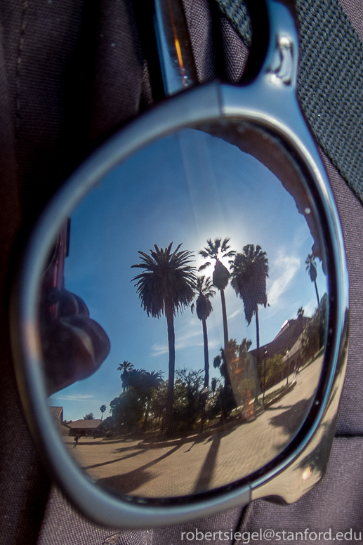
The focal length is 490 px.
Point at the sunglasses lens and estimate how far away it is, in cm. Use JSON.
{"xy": [187, 312], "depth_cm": 6.8}
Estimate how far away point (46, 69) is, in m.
0.067
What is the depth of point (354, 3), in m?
0.093
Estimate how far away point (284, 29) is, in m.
0.069
